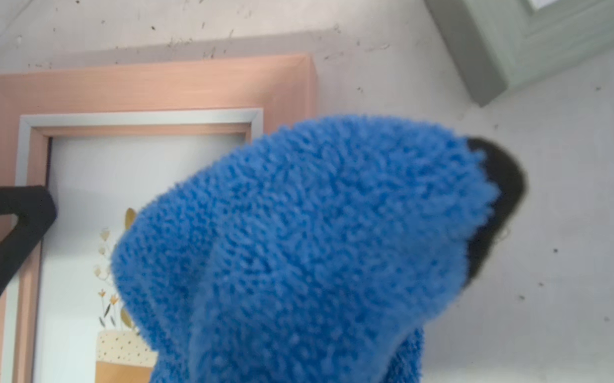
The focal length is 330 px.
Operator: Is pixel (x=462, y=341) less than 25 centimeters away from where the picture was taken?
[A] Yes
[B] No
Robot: [A] Yes
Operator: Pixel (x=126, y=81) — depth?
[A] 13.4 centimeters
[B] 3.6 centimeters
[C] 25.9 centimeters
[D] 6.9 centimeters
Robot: [A] 13.4 centimeters
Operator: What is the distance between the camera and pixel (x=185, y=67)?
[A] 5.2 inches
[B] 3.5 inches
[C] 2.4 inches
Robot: [A] 5.2 inches
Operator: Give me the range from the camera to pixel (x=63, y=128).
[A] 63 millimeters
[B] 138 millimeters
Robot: [B] 138 millimeters
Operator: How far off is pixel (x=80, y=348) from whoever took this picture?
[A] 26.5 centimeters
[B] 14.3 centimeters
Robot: [B] 14.3 centimeters
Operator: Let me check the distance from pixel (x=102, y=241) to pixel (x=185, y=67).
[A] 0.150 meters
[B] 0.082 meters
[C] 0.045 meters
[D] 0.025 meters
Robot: [B] 0.082 meters
